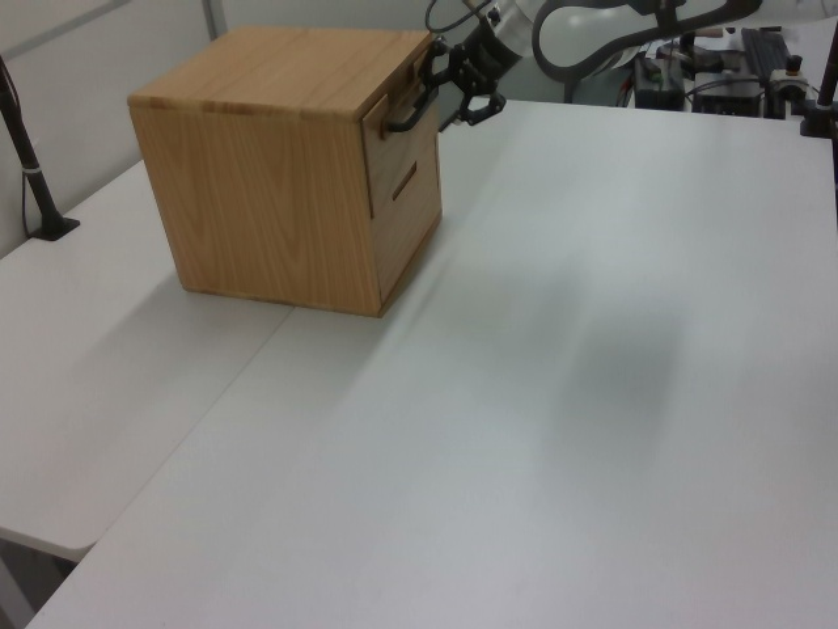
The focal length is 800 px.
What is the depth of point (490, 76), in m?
1.110
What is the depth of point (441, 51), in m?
1.137
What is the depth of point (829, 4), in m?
0.850
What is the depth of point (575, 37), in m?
0.918
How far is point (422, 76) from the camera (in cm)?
116.1
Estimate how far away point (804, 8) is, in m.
0.858
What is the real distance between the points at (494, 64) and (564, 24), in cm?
18.5
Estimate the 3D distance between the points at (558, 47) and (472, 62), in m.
0.195
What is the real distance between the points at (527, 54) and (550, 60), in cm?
14.5
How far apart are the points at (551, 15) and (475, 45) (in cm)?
18.0
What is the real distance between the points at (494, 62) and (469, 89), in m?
0.067
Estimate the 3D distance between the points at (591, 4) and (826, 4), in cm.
24.7
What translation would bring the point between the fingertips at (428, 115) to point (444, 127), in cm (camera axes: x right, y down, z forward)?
2.4, 2.0, -0.8
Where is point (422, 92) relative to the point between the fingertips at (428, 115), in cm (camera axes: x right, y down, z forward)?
-1.0, -2.8, -2.9
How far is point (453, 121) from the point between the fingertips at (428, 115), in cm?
4.2
